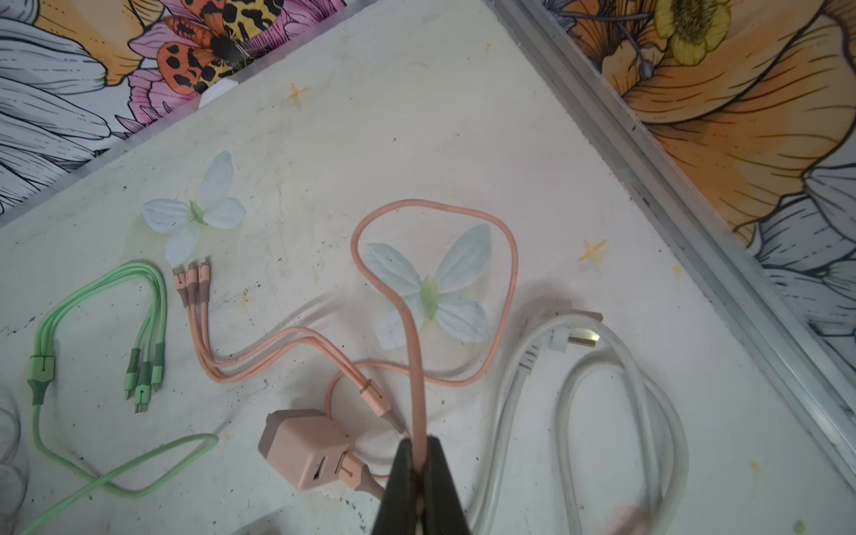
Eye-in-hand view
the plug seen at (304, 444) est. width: 2.3 inches.
